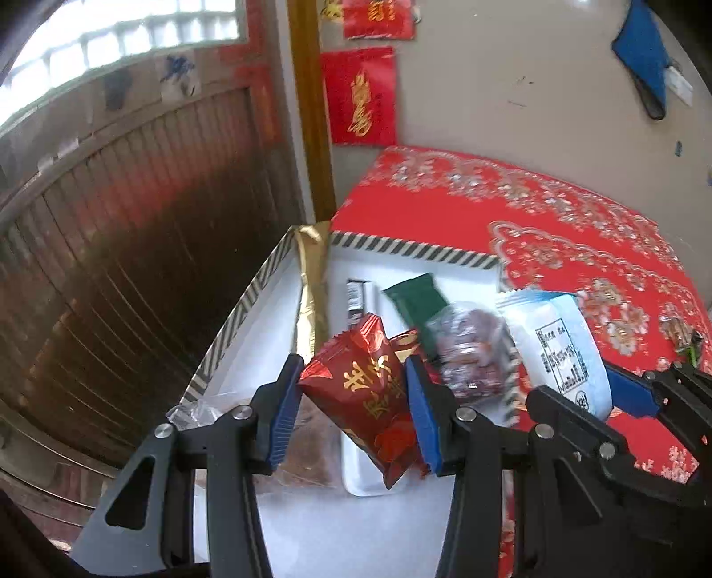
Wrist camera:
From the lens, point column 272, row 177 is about 537 mm away.
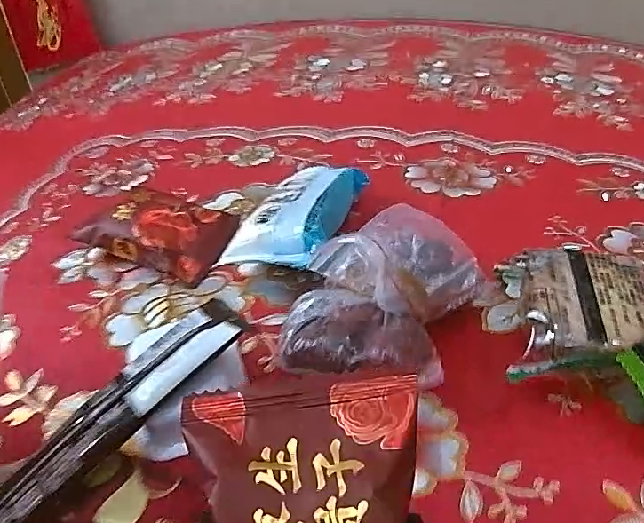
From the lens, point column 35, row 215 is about 315 mm away.
